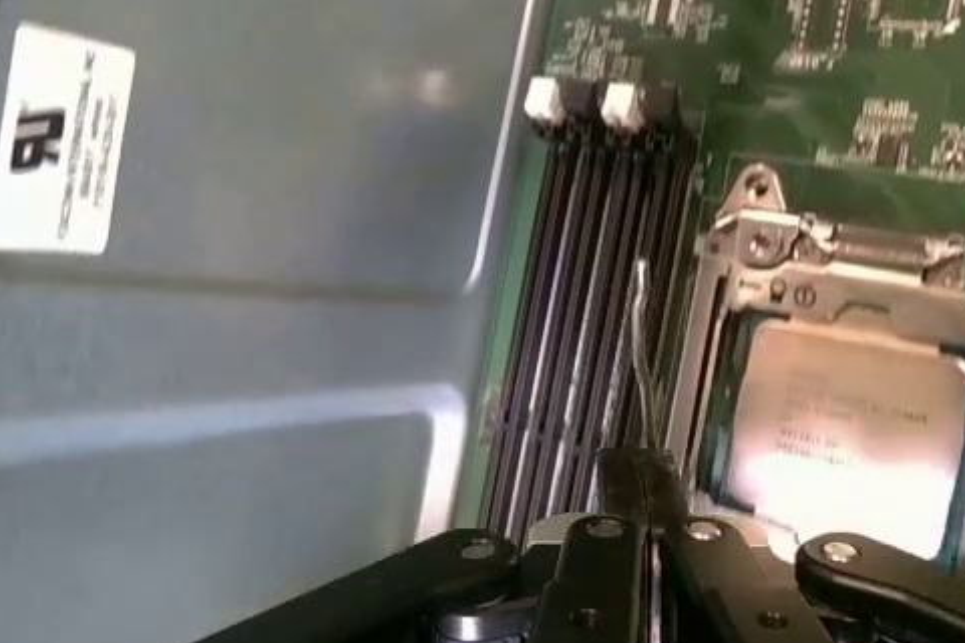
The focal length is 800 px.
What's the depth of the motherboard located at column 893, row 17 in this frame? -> 6.5 inches
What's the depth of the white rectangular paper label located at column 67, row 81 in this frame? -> 4.3 inches
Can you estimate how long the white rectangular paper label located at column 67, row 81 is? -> 1.2 inches
